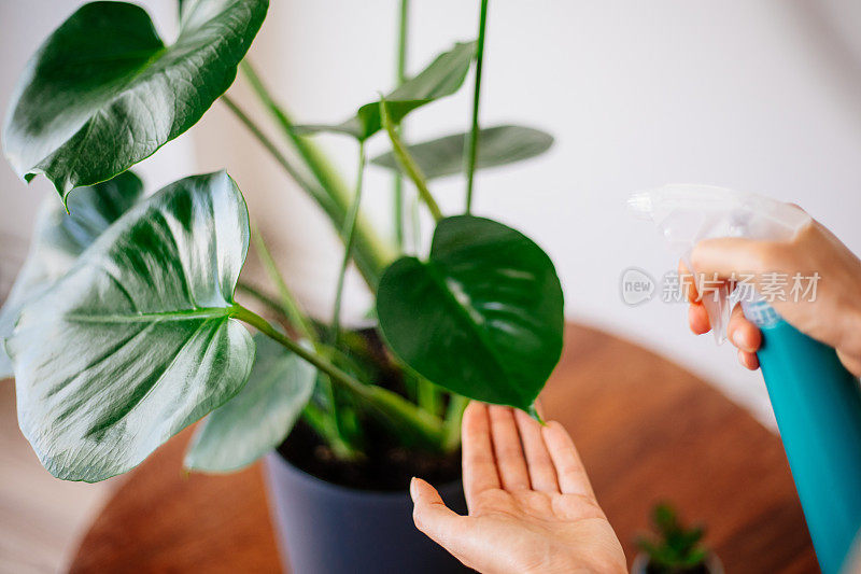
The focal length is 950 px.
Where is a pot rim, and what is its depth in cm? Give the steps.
Position in the image: (346, 489)
Endpoints: (266, 461), (460, 487)
Span in pixels = sqrt((460 - 266)^2 + (487 - 461)^2) = 196 px
Real span ≈ 13.7 cm
Depth = focal length * real span / span in pixels = 950 * 13.7 / 196 = 66.4 cm
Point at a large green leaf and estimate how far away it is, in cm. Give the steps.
Position in the image: (136, 333)
Endpoints: (47, 469), (233, 182)
Span in pixels = sqrt((233 - 47)^2 + (469 - 182)^2) = 342 px
Real span ≈ 19.9 cm
Depth = focal length * real span / span in pixels = 950 * 19.9 / 342 = 55.3 cm
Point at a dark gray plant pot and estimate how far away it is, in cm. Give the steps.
Position in the image: (350, 526)
Endpoints: (270, 506), (470, 571)
Span in pixels = sqrt((470 - 270)^2 + (571 - 506)^2) = 210 px
Real span ≈ 14.9 cm
Depth = focal length * real span / span in pixels = 950 * 14.9 / 210 = 67.4 cm
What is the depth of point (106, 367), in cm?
55.0
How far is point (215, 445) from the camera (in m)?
0.646
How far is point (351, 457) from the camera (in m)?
0.722
